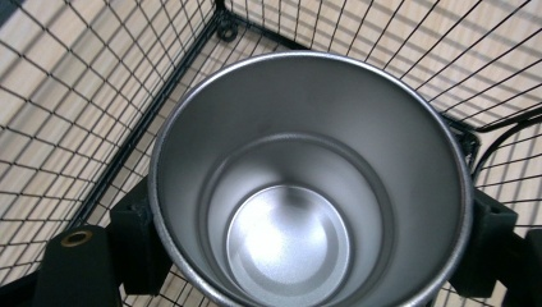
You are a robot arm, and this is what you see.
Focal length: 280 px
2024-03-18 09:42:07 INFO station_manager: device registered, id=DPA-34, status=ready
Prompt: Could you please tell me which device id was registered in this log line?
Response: DPA-34

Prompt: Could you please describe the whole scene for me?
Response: A shiny metal cup, open at the top, is seen from above between dark gripper parts at the left and right edges. Around and beneath it is a black wire mesh basket, with a pale, wood-like surface visible through the gaps.

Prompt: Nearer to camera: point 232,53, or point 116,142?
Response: Point 116,142.

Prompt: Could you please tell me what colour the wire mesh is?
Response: Black

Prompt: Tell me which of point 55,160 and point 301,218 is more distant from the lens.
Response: Point 55,160.

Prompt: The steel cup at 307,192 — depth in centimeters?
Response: 12.2 cm.

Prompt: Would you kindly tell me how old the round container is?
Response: I'm sorry, but the photo can't show how old the container is.

